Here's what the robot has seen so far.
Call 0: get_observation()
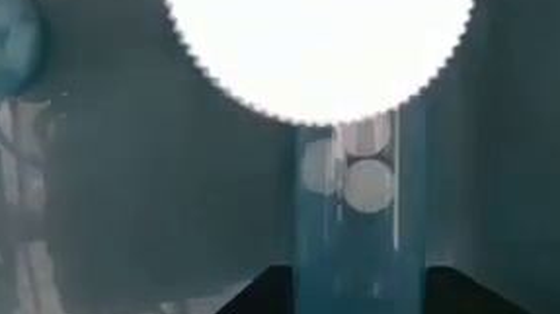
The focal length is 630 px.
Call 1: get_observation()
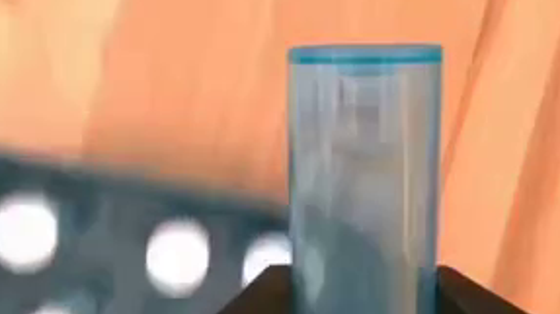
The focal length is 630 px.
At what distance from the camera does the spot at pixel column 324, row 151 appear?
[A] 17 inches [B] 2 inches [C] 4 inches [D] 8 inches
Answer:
[C] 4 inches
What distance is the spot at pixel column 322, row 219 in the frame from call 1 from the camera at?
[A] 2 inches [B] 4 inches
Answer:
[B] 4 inches
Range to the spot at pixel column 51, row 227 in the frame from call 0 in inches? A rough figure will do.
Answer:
4 inches
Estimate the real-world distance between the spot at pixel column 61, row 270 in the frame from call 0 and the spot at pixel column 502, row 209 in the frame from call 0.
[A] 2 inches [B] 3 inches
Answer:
[B] 3 inches
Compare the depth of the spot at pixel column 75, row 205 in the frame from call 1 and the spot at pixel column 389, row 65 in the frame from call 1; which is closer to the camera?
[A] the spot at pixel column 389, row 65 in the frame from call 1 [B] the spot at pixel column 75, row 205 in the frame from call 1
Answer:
[A] the spot at pixel column 389, row 65 in the frame from call 1
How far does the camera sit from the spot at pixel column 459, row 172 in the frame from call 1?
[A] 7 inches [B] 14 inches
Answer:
[B] 14 inches
